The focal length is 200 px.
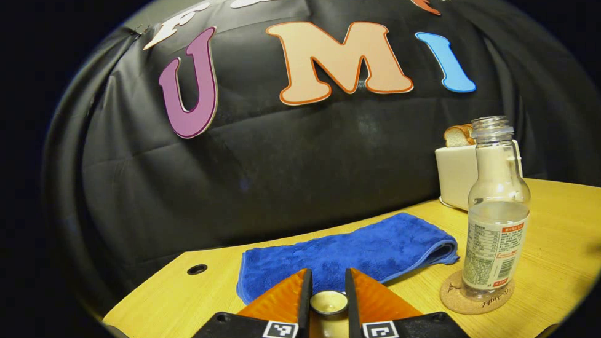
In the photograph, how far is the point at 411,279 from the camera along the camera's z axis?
177 mm

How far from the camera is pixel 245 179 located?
461mm

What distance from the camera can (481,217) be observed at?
3.85 inches

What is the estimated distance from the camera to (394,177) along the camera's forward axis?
450mm

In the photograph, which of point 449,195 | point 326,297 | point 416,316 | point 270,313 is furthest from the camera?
point 449,195

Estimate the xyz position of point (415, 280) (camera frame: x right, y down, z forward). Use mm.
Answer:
(136, 153, 172)

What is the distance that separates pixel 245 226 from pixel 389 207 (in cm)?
38.0

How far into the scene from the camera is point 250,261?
0.969 ft

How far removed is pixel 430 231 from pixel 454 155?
0.227 meters

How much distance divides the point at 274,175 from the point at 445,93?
549 mm

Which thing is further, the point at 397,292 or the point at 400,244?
the point at 400,244

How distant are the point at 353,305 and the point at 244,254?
0.282m

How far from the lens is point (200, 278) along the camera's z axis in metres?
0.301

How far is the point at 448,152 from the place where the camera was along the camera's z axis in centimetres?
35.0

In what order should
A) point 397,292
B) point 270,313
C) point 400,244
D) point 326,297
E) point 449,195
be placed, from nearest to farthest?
point 270,313 < point 326,297 < point 397,292 < point 400,244 < point 449,195

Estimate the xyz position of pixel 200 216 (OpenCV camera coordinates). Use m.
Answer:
(-0.275, 0.134, 0.472)

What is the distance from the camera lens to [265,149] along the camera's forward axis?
17.83 inches

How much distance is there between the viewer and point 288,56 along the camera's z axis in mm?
408

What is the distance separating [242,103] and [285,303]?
0.463m

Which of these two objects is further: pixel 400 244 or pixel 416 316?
pixel 400 244

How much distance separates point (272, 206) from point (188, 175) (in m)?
0.246

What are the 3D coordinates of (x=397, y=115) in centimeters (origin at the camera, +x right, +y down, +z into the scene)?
(23.6, -15.8, 43.3)

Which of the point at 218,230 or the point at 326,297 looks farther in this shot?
the point at 218,230
